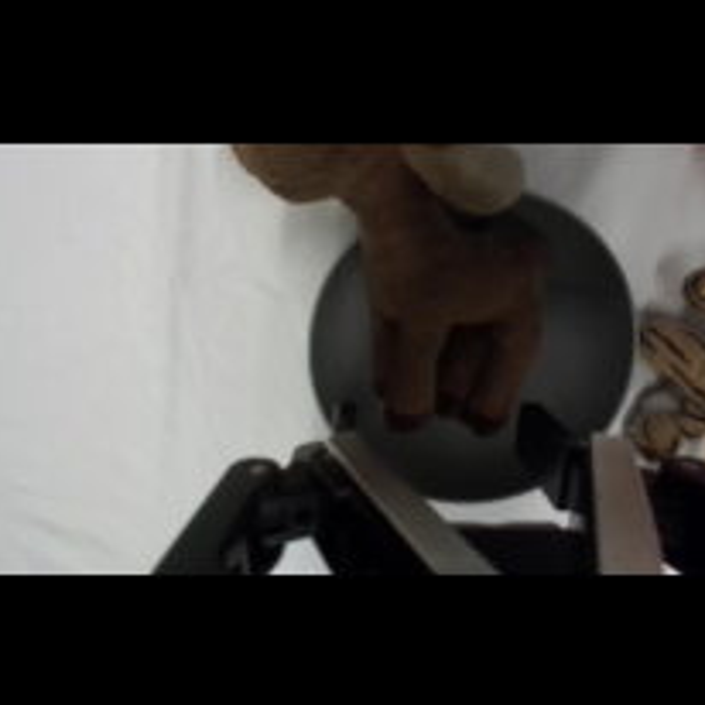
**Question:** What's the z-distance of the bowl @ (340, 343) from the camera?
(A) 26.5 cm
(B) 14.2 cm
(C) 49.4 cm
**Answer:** (A) 26.5 cm

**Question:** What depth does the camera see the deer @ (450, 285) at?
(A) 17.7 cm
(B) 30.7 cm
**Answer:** (A) 17.7 cm

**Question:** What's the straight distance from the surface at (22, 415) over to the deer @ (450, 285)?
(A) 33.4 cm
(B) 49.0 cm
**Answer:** (A) 33.4 cm

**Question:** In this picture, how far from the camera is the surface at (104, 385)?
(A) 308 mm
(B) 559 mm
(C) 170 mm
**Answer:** (A) 308 mm

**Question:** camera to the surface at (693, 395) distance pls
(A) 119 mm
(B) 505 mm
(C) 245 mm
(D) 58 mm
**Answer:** (C) 245 mm

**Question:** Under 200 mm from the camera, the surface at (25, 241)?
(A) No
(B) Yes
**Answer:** (A) No

